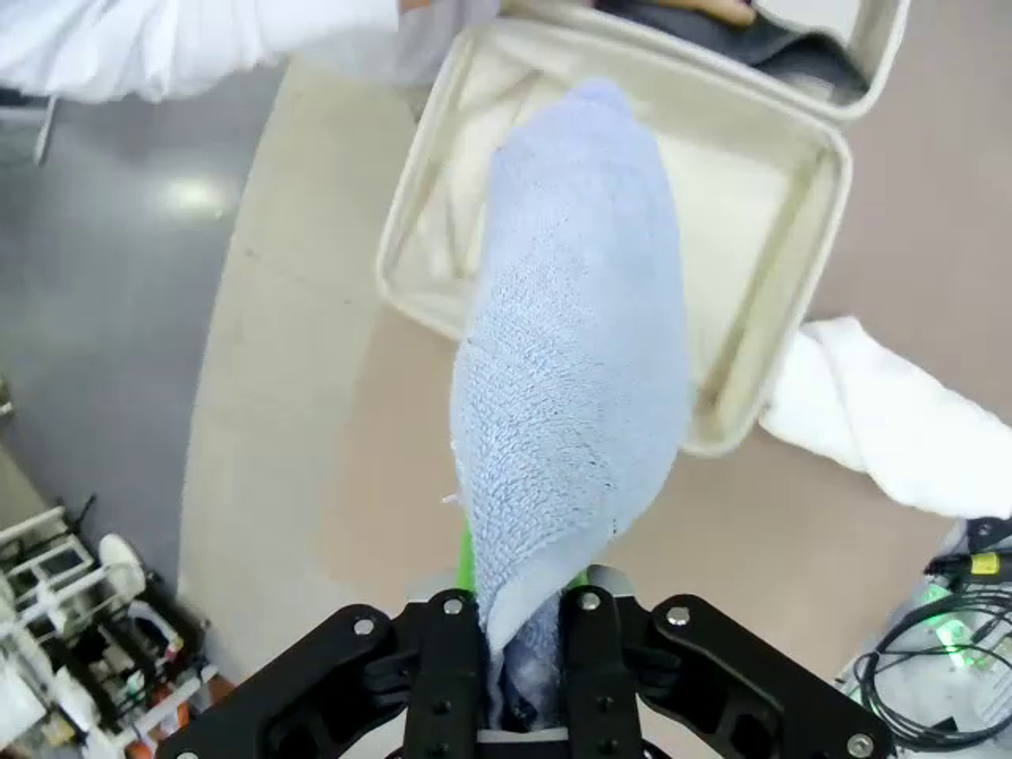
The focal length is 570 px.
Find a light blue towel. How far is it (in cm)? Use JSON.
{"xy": [573, 381], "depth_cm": 13.4}
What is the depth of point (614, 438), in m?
0.130
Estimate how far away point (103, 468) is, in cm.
224.6
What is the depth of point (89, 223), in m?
1.952
